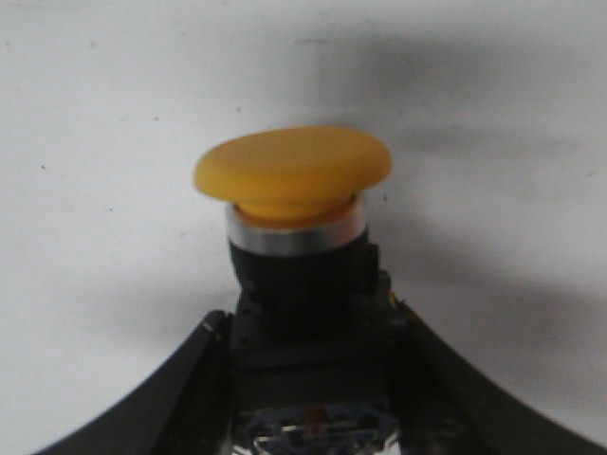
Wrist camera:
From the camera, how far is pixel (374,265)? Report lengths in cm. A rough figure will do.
11 centimetres

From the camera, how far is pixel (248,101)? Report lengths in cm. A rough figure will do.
14 centimetres

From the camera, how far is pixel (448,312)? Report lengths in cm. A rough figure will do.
15 centimetres

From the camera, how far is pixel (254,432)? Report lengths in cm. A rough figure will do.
10 centimetres

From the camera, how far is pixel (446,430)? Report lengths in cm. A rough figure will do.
7 centimetres

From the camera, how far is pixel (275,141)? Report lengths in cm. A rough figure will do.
10 centimetres

